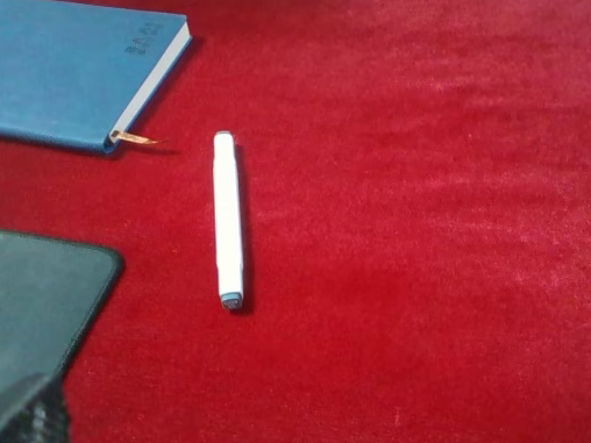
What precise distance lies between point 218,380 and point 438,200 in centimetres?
19.0

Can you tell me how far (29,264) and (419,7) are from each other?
0.39 m

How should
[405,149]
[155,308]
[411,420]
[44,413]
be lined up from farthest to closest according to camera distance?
[405,149] > [155,308] > [411,420] > [44,413]

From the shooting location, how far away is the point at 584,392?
1.244 feet

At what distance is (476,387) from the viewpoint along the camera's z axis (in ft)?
1.27

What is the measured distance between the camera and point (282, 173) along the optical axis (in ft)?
1.68

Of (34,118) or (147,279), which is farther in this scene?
(34,118)

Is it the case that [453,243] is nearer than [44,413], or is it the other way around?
[44,413]

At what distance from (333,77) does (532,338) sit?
27.5 centimetres

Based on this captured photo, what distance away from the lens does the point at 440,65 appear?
0.57m

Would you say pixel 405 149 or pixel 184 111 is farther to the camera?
pixel 184 111

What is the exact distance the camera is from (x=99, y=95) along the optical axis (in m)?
0.56

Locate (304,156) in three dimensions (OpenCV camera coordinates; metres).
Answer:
(0.006, -0.048, 0.521)

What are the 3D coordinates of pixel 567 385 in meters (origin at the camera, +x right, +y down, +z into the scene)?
(0.148, 0.089, 0.383)

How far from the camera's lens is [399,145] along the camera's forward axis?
0.52 meters

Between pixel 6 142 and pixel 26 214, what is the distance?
0.277 ft

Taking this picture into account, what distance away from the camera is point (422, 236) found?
18.10 inches

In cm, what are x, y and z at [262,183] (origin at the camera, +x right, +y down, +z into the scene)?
(-2.4, -2.7, 50.7)

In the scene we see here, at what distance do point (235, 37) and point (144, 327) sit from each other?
29.7 cm

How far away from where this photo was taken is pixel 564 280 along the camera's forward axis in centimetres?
42.6

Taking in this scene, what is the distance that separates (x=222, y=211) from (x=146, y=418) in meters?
0.15

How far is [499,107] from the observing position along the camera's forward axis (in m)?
0.53

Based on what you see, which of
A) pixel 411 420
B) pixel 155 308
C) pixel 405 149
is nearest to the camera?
pixel 411 420
